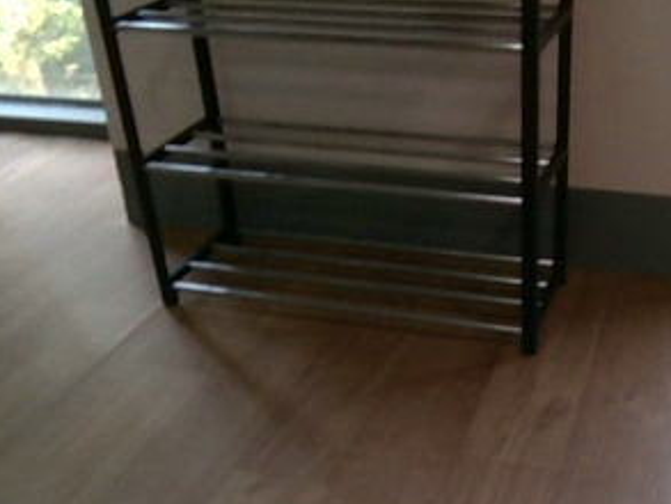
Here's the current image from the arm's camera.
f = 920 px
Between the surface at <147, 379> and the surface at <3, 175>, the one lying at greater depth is the surface at <3, 175>.
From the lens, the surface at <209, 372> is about 1.08 m away.
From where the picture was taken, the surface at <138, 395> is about 1.05 m away.
